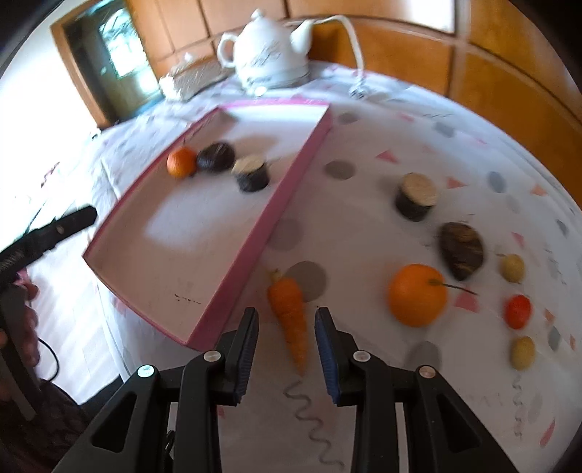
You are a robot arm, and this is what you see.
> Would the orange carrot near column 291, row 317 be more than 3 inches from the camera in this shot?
yes
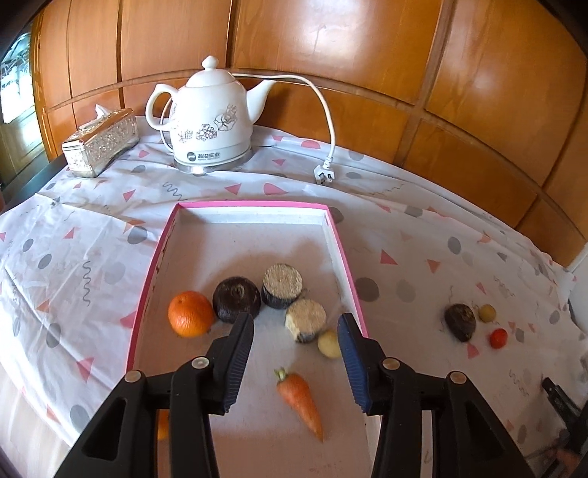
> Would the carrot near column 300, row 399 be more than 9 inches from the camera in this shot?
no
